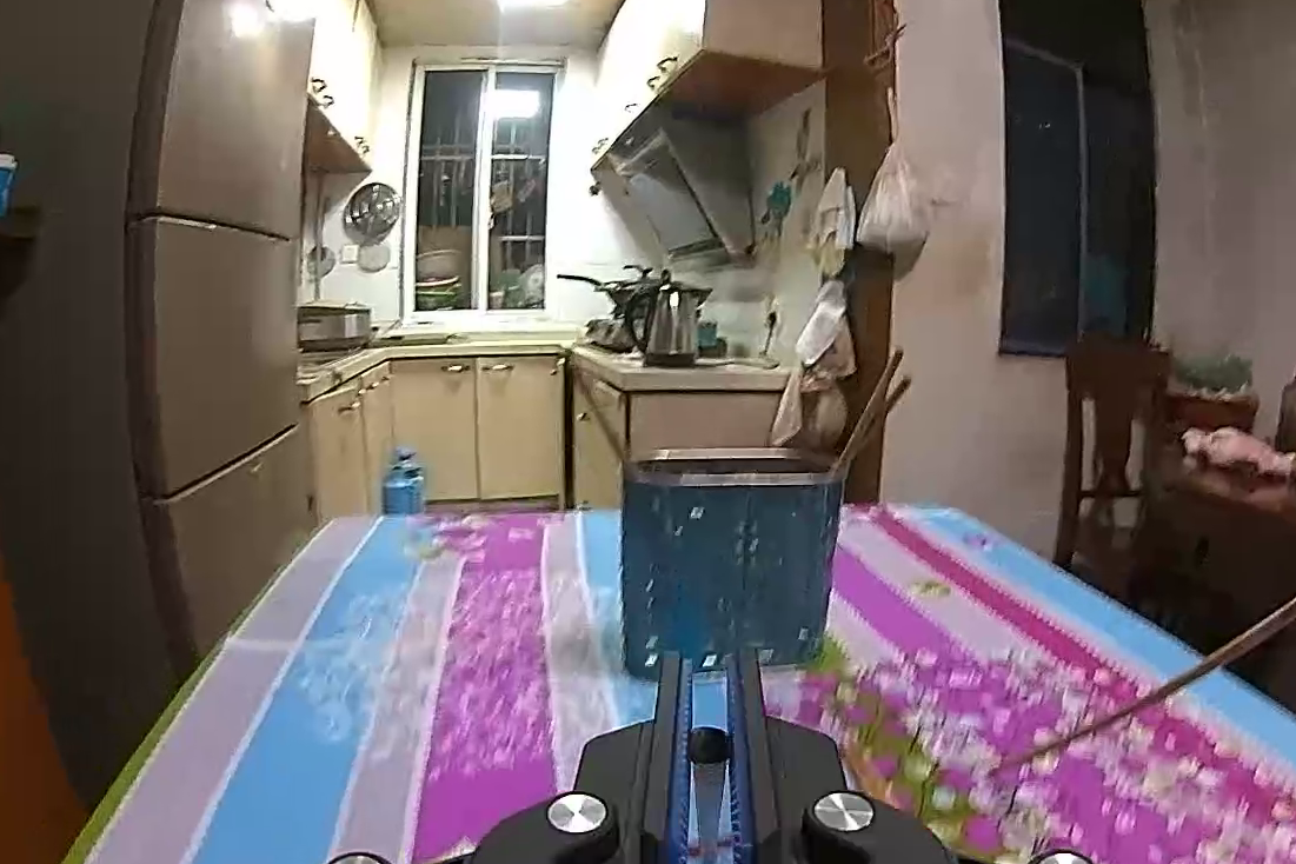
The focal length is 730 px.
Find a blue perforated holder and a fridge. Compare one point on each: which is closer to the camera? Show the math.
Blue perforated holder: at (729, 536), depth ≈ 46.4 cm
Fridge: at (127, 425), depth ≈ 68.8 cm
Depths: 46.4 < 68.8
Closer to the camera: blue perforated holder
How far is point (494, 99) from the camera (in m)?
3.305
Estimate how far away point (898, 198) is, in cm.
156.9
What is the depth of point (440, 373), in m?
3.063
